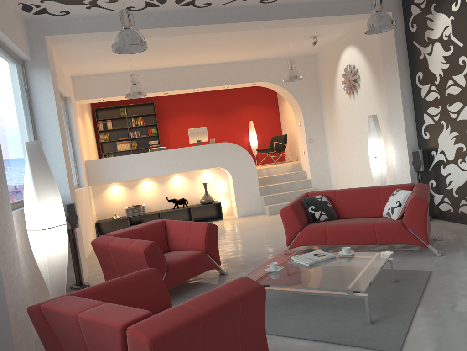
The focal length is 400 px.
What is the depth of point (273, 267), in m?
3.83
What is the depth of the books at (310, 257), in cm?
405.9
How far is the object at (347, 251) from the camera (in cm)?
406.2
